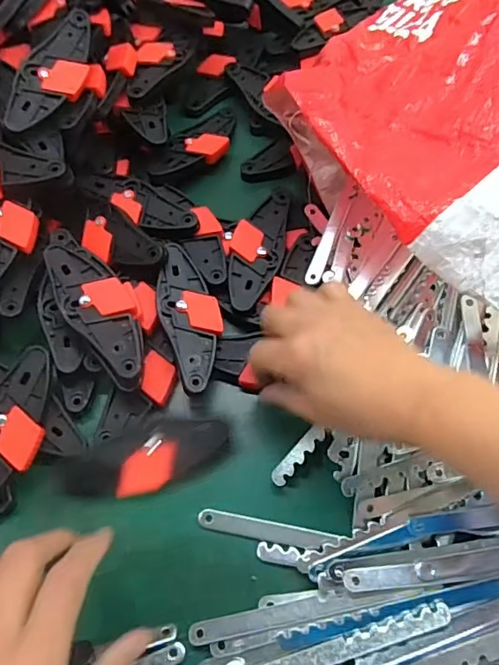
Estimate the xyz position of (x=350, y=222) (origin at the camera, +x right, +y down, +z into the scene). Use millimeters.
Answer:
(85, -92, 433)

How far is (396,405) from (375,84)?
0.949ft

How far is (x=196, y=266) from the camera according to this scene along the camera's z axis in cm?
42.6

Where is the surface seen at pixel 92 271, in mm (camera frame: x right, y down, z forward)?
(-121, -47, 397)

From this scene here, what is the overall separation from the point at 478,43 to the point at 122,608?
46.6 cm

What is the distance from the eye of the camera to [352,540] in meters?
0.34

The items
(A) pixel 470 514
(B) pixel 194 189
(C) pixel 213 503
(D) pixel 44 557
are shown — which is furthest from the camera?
(B) pixel 194 189

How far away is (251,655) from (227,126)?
44.2 cm

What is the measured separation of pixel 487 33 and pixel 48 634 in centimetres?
46.4

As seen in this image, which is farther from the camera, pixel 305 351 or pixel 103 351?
pixel 103 351

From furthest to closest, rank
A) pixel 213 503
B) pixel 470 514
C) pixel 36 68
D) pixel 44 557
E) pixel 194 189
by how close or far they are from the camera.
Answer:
pixel 194 189, pixel 36 68, pixel 213 503, pixel 470 514, pixel 44 557

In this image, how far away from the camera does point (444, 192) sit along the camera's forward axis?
1.162ft

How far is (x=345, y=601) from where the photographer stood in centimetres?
32.3

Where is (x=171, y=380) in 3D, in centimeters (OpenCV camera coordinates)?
(-6.1, 3.7, 40.3)

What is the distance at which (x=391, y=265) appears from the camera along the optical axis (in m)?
0.41

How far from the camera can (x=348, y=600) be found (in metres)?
0.32

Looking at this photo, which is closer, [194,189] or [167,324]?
[167,324]

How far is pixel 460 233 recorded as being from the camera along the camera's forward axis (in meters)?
0.34

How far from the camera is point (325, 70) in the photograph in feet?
1.29

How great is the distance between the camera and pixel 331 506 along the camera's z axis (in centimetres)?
36.0

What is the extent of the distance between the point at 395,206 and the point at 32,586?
0.31m

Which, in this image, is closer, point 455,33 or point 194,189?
point 455,33

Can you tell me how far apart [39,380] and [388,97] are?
0.35 m
